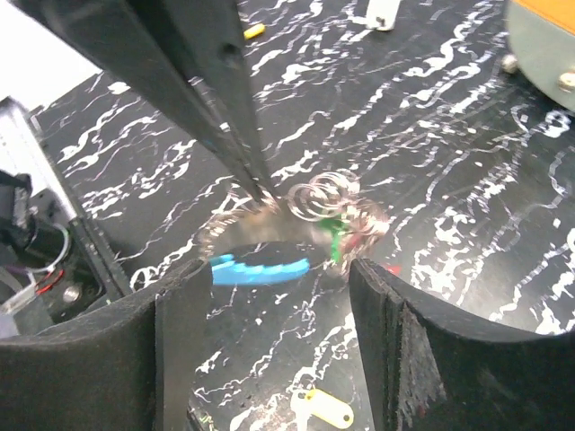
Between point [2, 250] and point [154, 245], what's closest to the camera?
Point [2, 250]
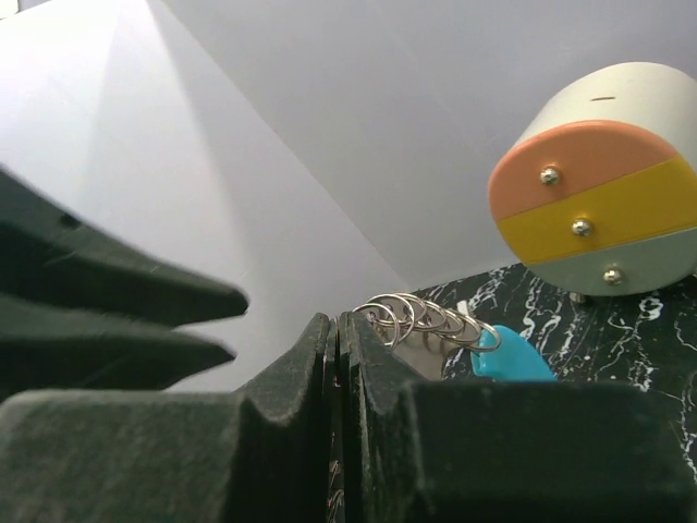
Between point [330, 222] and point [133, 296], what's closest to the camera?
Point [133, 296]
